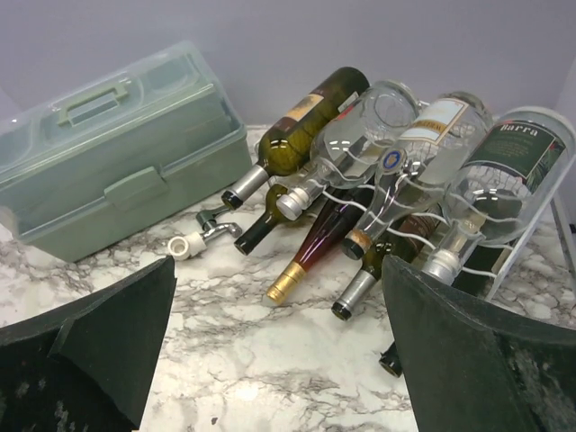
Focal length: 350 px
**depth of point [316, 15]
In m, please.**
0.591

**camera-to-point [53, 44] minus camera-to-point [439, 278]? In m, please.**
0.379

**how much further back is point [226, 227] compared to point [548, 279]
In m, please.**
0.143

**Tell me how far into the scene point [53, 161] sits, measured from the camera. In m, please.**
0.519

